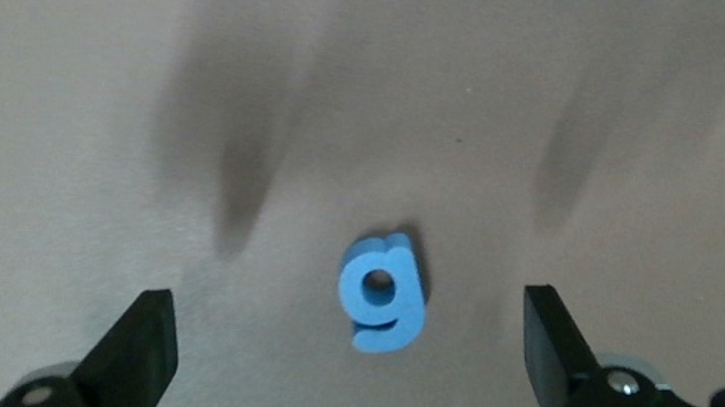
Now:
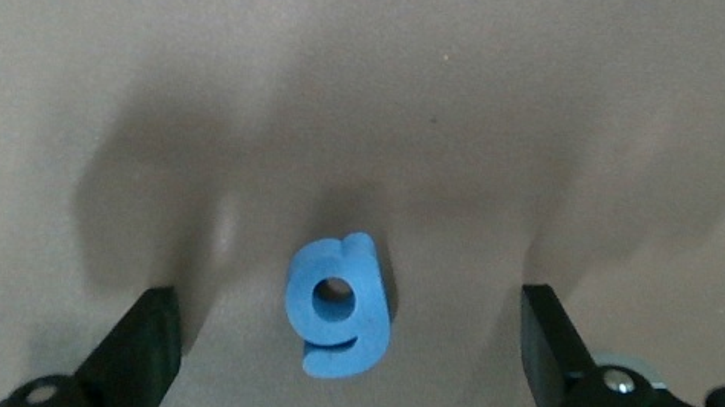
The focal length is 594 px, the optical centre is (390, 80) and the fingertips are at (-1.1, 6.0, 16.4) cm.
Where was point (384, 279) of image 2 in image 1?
[420, 271]
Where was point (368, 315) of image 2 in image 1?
[406, 301]
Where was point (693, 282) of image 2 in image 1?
[682, 278]
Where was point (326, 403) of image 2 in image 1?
[371, 375]
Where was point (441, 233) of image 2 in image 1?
[466, 233]
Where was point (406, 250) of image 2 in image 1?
[437, 247]
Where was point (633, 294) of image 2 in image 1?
[632, 289]
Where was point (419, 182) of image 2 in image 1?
[448, 192]
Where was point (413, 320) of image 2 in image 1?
[444, 305]
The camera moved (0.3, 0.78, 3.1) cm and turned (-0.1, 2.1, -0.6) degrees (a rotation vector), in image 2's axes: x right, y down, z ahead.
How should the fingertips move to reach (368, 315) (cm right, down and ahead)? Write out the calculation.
Same point in image 1: (406, 301)
Lens distortion: small
Without the rotation = (406, 301) rotated by (0.1, -2.1, 0.6) degrees = (382, 300)
Parallax in y = 300 − 315 = -15 px
Pixels from centre = 300 − 80 = 220 px
Depth = (focal length × move down − pixels from centre × move ahead) ÷ parallax = (594 × 0.78 − 220 × 3.1) ÷ (-15) = (463.32 − 682) ÷ (-15) = -218.68 ÷ (-15) = 14.6 cm
Right of the camera = (x − centre x) × depth ÷ focal length = (368 − 390) × 14.6 ÷ 594 = -0.5 cm
Down from the camera = (y − centre y) × depth ÷ focal length = (315 − 80) × 14.6 ÷ 594 = 5.8 cm
Offset = (right, down, depth) − fingertips = (-0.5, 5.8, 14.6) − (-1.1, 6.0, 16.4) = (0.6, -0.2, -1.8) cm
Between the fingers? yes
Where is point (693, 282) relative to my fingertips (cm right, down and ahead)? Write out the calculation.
Same point in image 1: (682, 278)
Lens distortion: small
Without the rotation = (682, 278) rotated by (0.1, -2.1, 0.6) degrees = (653, 276)
Parallax in x = 653 − 693 = -40 px
Pixels from centre = 653 − 390 = 263 px
Depth = (focal length × move right − pixels from centre × move ahead) ÷ parallax = (594 × 0.3 − 263 × 3.1) ÷ (-40) = (178.2 − 815.3) ÷ (-40) = -637.1 ÷ (-40) = 15.9 cm
Right of the camera = (x − centre x) × depth ÷ focal length = (693 − 390) × 15.9 ÷ 594 = 8.1 cm
Down from the camera = (y − centre y) × depth ÷ focal length = (282 − 80) × 15.9 ÷ 594 = 5.4 cm
Offset = (right, down, depth) − fingertips = (8.1, 5.4, 15.9) − (-1.1, 6.0, 16.4) = (9.2, -0.6, -0.5) cm
Between the fingers? no
